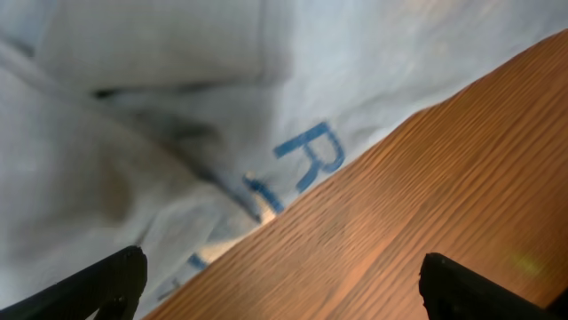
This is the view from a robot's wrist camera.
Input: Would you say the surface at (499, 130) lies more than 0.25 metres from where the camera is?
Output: Nope.
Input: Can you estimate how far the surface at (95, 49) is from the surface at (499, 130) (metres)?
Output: Roughly 0.238 metres in a straight line.
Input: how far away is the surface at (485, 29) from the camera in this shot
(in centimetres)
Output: The surface at (485, 29) sits about 16.8 centimetres away.
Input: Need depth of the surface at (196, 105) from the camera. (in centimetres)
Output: Approximately 13.5 centimetres.
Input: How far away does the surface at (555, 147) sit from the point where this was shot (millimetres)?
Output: It's about 216 millimetres away.
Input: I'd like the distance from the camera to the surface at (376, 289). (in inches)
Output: Roughly 7.9 inches.
